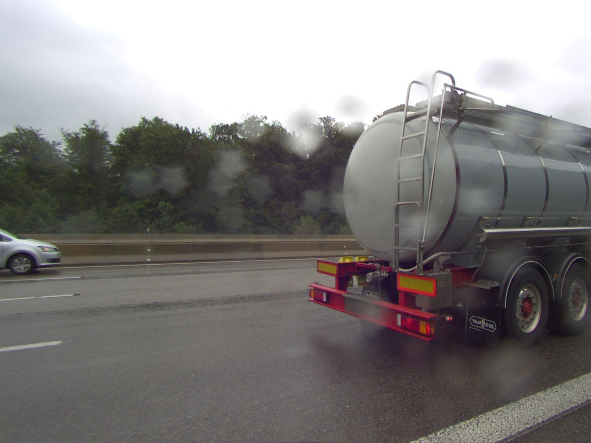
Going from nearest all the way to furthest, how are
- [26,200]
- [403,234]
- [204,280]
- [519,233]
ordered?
[403,234]
[519,233]
[204,280]
[26,200]

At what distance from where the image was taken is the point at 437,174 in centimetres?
407

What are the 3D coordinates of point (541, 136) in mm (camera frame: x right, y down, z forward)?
(4057, -1358, 5851)

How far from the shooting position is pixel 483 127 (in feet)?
15.8

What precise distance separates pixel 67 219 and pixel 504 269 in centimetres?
6957

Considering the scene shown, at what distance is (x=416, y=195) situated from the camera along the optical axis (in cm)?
415

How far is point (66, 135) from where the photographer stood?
69.1 metres

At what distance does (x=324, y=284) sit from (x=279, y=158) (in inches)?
2942

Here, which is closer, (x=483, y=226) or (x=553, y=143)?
(x=483, y=226)

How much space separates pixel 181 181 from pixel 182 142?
6.74 m

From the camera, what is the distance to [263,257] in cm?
1829

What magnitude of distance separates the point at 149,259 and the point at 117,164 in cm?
6041

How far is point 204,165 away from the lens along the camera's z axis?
228ft

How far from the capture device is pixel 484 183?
176 inches

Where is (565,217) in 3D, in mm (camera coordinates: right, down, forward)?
(4191, -60, 5481)

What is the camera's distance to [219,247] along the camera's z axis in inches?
699

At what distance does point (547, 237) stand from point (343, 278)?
3483mm

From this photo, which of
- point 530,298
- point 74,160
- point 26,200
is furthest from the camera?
point 74,160

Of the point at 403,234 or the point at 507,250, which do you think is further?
the point at 507,250

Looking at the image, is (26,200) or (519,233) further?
(26,200)

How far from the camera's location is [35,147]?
69.2 m

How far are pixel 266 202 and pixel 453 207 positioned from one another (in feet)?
235

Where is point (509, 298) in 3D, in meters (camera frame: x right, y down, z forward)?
(2.61, 0.90, 4.32)
